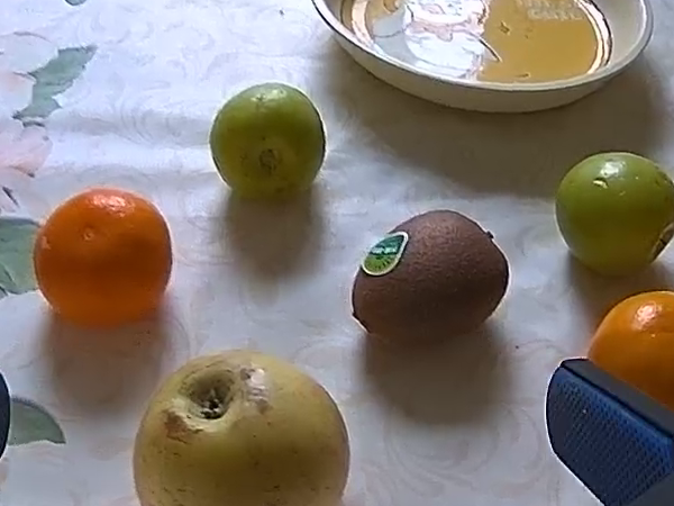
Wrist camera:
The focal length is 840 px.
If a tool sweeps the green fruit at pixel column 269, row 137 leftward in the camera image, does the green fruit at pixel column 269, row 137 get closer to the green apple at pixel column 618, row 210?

no

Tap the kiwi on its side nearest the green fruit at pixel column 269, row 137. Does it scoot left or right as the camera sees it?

right

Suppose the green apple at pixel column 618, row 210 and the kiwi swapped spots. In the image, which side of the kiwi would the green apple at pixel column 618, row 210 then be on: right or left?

left

